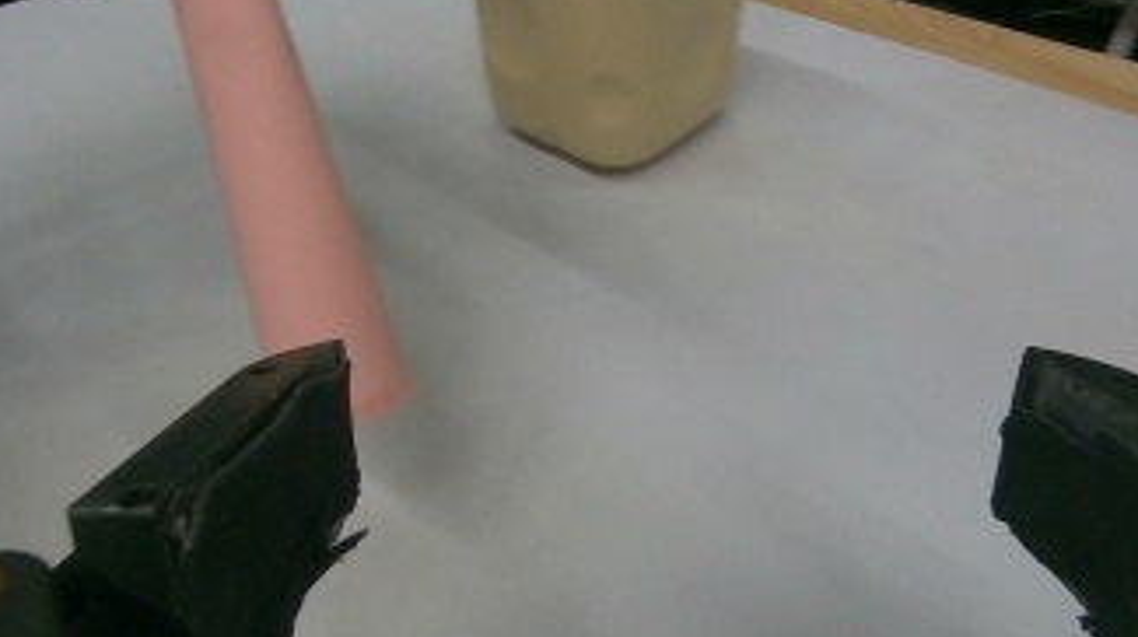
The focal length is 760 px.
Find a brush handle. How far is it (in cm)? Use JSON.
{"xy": [316, 302], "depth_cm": 16.0}
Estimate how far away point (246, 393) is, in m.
0.078
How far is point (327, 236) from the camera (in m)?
0.162
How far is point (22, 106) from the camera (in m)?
0.356
